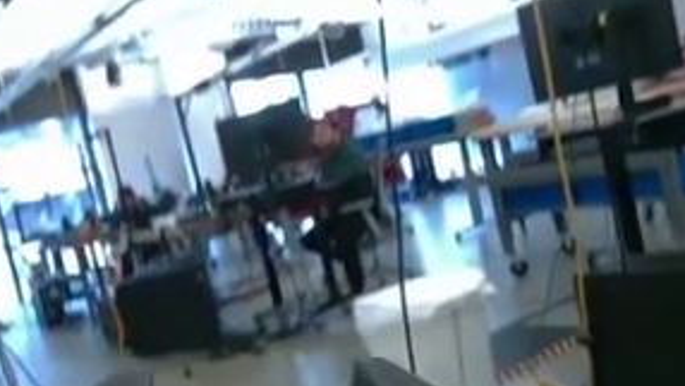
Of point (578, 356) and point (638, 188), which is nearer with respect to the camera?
point (578, 356)

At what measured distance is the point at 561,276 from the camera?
16.118 feet

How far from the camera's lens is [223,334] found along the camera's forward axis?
4.802 m

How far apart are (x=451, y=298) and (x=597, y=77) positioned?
3.323 feet

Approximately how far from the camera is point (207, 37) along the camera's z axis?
545.3 centimetres

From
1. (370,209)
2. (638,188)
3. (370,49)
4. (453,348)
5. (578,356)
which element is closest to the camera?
(453,348)

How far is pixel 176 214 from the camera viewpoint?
16.811 ft

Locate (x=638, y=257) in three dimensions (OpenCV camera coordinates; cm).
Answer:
(86.8, 20.2, 253.8)

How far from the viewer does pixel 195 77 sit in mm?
5411

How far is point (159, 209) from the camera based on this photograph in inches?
203.82

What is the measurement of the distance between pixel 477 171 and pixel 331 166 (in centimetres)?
88.1

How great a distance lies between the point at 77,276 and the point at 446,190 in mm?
2504

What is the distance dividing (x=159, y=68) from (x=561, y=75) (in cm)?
316.4

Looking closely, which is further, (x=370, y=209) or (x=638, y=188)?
(x=370, y=209)

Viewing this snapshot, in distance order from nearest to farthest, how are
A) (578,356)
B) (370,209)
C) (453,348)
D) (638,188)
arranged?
1. (453,348)
2. (578,356)
3. (638,188)
4. (370,209)

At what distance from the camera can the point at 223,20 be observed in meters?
5.467

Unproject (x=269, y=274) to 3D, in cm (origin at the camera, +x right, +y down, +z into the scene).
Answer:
(-49.4, 54.2, 516.6)

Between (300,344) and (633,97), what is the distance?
2366 millimetres

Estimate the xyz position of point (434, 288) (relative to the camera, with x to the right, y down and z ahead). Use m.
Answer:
(0.277, 0.304, 2.523)

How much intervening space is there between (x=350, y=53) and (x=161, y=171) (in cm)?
151.6

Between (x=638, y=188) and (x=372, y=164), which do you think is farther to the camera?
(x=372, y=164)

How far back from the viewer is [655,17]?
9.211 feet

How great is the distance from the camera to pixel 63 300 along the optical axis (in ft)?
16.347
